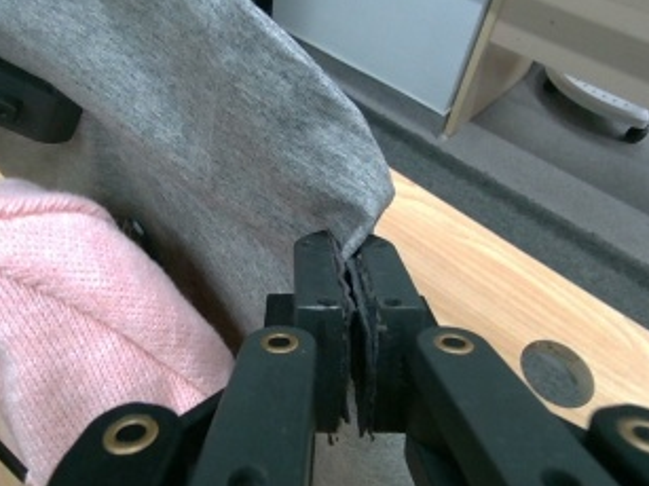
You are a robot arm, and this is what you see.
Looking at this photo, what's the depth of the pink knit seen at (53, 305)? In inches, please. Answer: roughly 4.3 inches
Am I right that pixel (41, 282) is closer to the camera than pixel (305, 351), or not? Write 1 for yes and 0 for no. Answer: 0
What's the 3D distance the pink knit seen at (53, 305) to the grey cloth seen at (204, 123)? In inches, please. Answer: roughly 2.3 inches
